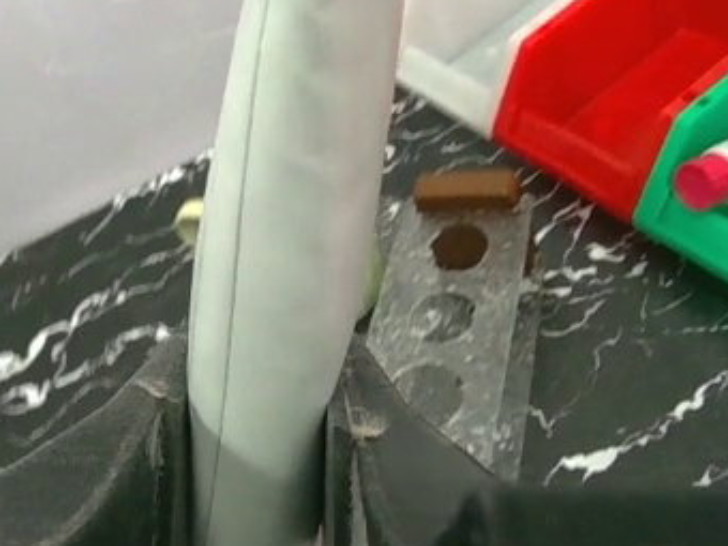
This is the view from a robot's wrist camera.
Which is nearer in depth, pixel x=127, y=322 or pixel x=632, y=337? pixel x=632, y=337
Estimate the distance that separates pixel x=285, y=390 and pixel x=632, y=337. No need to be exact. approx. 441 millimeters
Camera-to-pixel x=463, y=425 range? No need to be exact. approx. 444 millimeters
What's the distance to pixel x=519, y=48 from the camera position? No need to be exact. approx. 588 millimeters
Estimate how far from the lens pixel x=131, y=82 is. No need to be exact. approx. 693 millimeters
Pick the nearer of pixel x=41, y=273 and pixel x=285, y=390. pixel x=285, y=390
